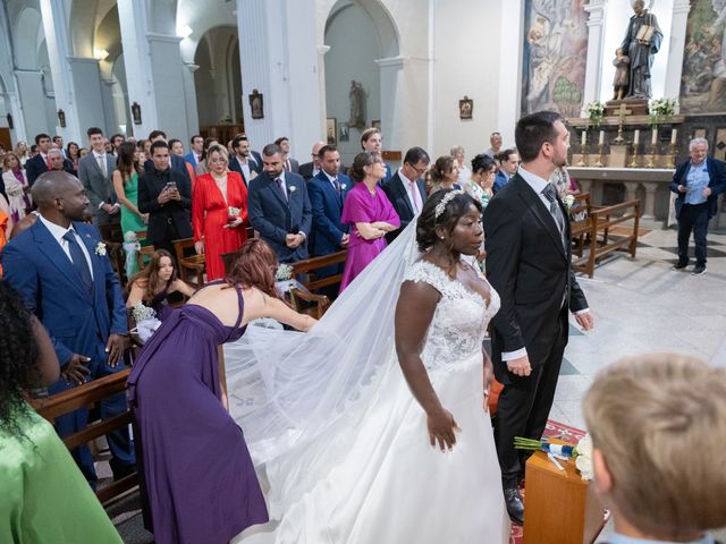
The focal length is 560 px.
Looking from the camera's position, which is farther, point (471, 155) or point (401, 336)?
point (471, 155)

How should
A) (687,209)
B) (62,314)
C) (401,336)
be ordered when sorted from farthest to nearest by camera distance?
(687,209)
(62,314)
(401,336)

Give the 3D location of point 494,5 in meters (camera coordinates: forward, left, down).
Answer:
(12.88, -3.02, -6.16)

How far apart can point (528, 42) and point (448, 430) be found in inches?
500

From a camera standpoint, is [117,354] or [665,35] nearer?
[117,354]

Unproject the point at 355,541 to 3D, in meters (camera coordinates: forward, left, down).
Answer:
(2.27, 0.03, 1.10)

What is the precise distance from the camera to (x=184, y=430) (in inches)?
94.0

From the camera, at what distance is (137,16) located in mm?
12328

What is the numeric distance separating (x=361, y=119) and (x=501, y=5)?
5852 millimetres

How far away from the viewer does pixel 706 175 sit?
24.5 feet

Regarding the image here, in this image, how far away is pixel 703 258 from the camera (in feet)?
25.0

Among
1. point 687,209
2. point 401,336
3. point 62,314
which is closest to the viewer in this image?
point 401,336

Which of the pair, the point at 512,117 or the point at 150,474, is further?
the point at 512,117

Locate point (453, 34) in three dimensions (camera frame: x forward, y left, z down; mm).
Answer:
(13477, -2177, -5736)

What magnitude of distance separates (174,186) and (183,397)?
4.18 meters

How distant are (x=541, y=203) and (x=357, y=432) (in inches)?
53.7

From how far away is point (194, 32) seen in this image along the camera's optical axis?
17781 mm

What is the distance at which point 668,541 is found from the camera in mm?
881

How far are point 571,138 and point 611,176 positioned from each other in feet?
4.58

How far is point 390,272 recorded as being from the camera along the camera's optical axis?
2.92 meters

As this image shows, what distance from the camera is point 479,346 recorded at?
2455 millimetres

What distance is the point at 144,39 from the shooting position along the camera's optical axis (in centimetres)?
1235

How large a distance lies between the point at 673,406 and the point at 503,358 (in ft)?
5.94
